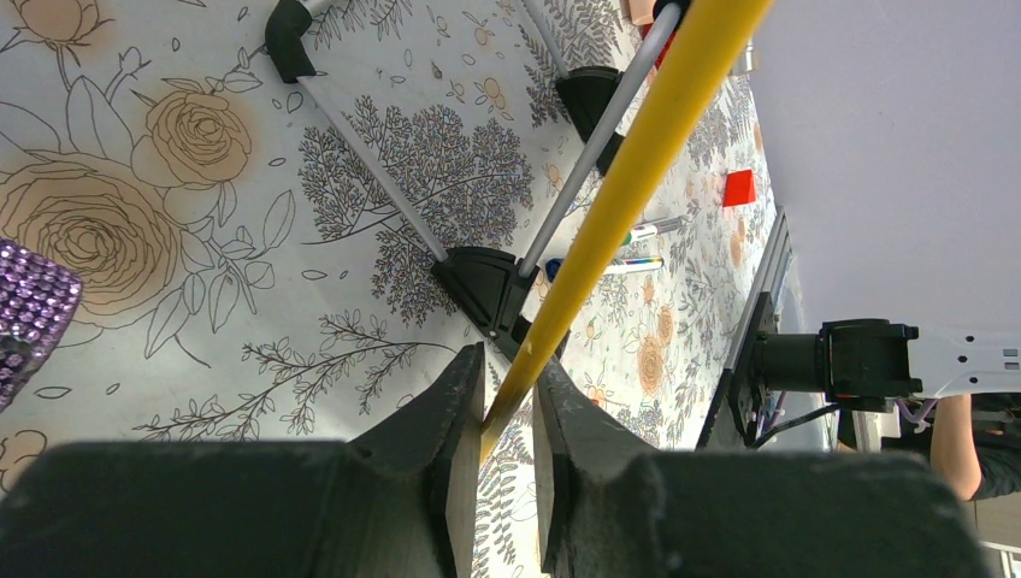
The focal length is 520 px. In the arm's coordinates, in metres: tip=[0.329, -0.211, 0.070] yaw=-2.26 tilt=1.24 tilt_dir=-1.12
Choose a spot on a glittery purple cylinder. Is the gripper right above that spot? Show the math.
Glittery purple cylinder: at (36, 282)
Where the gripper would land: (374, 363)
Error right in the picture ≈ -0.098 m
Error up in the picture ≈ 0.011 m
Picture right, in the arm's axes = (cos(yaw), sin(yaw)) = (cos(-2.26), sin(-2.26)) = (-0.636, -0.772)
Picture up, in the arm's axes = (-sin(yaw), cos(yaw)) = (0.772, -0.636)
Move = error right * picture right + error up * picture up = -0.098 * (-0.636, -0.772) + 0.011 * (0.772, -0.636) = (0.071, 0.069) m
Target = tip + move = (0.329, -0.211) + (0.071, 0.069) = (0.400, -0.142) m
Length of the move = sqrt(0.071^2 + 0.069^2) = 0.099 m
Lined up (within 0.02 m)? 0.099 >= 0.02, so no
